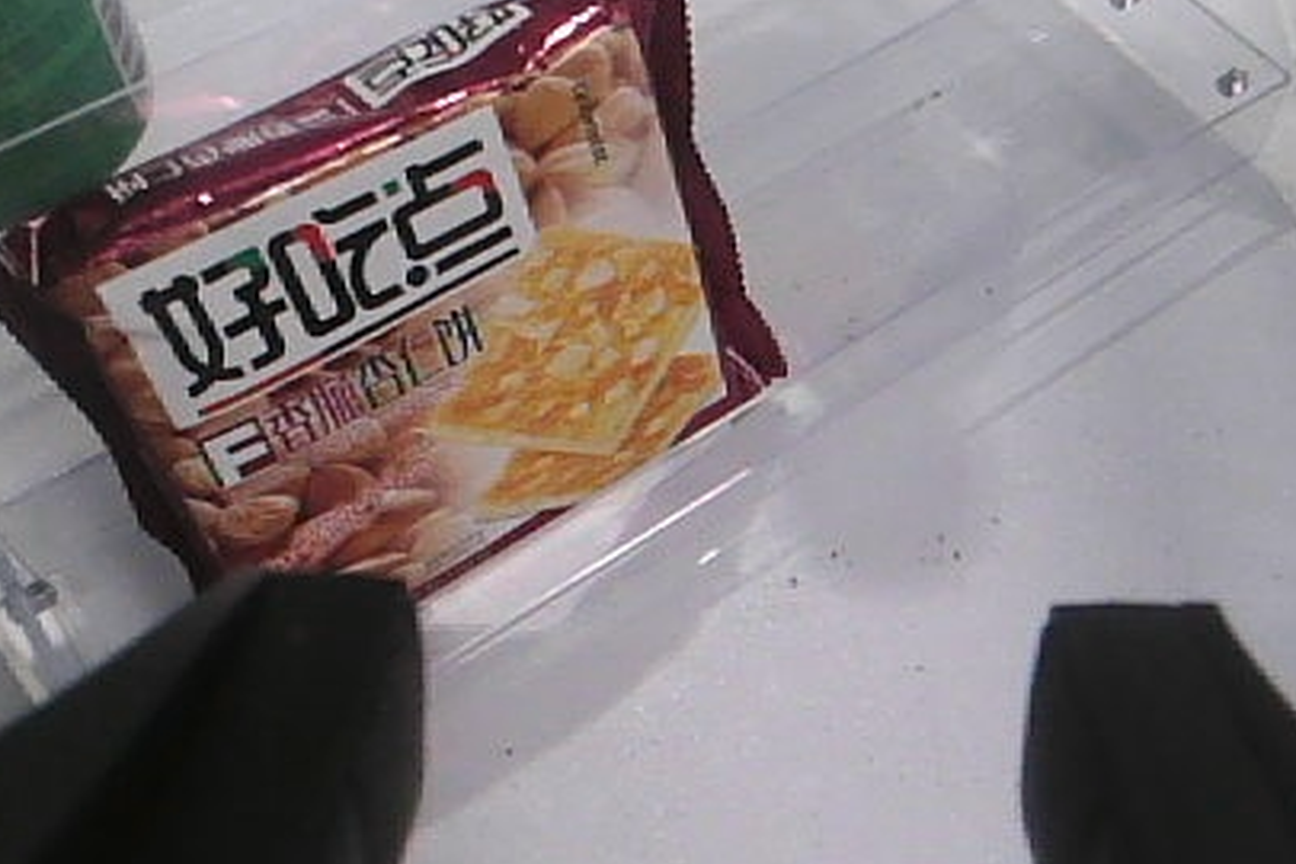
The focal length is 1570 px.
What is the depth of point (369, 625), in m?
0.108
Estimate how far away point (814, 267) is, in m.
0.441
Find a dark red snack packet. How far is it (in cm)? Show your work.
Location: (366, 331)
Edges: (115, 456), (710, 179)
Size in the image = √((710 - 115)² + (456 - 179)²) = 656 px
True size ≈ 13.7 cm
Distance from the camera = focal length × true size / size in the image = 1570 × 13.7 / 656 = 32.8 cm
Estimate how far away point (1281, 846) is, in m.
0.086
